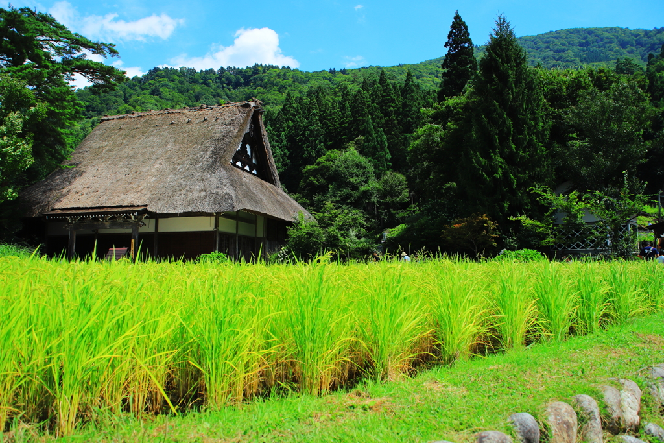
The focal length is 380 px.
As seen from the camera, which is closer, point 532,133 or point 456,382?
point 456,382

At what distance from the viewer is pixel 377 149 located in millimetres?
28406

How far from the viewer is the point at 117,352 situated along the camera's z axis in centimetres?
187

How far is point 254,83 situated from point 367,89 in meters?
27.2

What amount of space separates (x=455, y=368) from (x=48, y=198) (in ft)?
41.4

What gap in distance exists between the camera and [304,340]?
7.89 feet

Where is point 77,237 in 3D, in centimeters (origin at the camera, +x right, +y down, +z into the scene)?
(-812, 52, 1220)

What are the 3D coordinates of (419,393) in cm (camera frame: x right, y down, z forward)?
(51, 101, 226)

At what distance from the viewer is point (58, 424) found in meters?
1.72

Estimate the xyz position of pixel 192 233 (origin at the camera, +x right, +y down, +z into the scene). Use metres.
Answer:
(-4.14, 0.37, 11.38)

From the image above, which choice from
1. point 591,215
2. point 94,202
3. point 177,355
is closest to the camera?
point 177,355

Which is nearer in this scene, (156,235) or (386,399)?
(386,399)

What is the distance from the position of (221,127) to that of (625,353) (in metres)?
13.0

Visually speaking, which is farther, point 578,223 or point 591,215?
point 591,215

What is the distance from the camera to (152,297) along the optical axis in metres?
2.31

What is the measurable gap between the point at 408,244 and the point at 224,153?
10.9 m

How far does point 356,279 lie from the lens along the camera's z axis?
3564 mm

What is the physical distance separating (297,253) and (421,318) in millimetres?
10453

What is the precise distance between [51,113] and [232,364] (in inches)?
483

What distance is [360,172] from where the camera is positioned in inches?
1025

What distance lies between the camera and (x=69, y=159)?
43.3 ft

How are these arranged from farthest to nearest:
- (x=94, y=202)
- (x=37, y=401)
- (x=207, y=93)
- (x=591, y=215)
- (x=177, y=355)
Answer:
(x=207, y=93) > (x=591, y=215) > (x=94, y=202) > (x=177, y=355) > (x=37, y=401)

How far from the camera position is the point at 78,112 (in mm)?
11953
